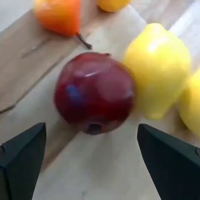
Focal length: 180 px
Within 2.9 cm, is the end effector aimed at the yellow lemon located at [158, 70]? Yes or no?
no

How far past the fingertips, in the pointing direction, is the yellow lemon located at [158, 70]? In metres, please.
0.012 m

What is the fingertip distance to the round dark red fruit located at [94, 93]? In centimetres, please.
2.9 cm

